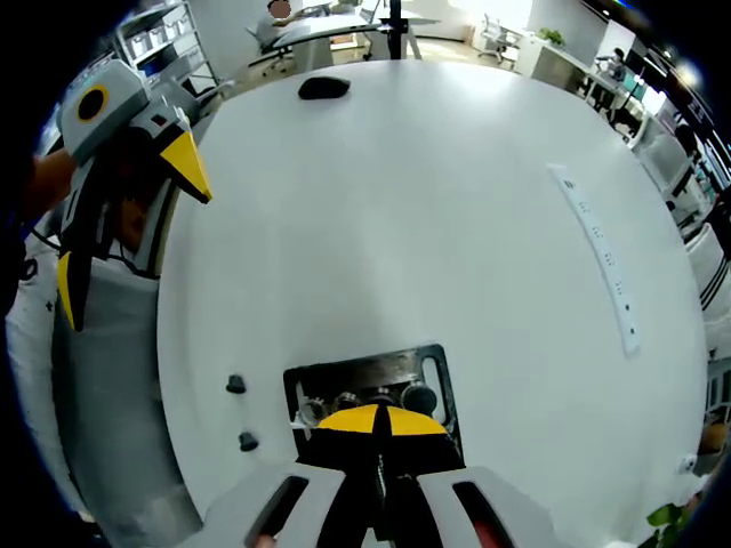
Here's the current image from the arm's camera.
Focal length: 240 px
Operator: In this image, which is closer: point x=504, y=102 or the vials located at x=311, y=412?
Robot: The vials located at x=311, y=412
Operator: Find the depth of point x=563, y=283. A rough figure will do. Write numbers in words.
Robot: Eight inches
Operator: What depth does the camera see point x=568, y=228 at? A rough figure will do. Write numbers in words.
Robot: Nine inches
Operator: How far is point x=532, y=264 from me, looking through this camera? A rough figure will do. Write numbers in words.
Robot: Nine inches
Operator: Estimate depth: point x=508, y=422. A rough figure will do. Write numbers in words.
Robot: Seven inches
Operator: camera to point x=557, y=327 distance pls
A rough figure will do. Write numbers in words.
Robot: Eight inches
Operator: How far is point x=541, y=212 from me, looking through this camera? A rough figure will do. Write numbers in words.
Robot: Nine inches
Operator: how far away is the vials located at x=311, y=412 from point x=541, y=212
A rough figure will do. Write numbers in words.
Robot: Twelve inches
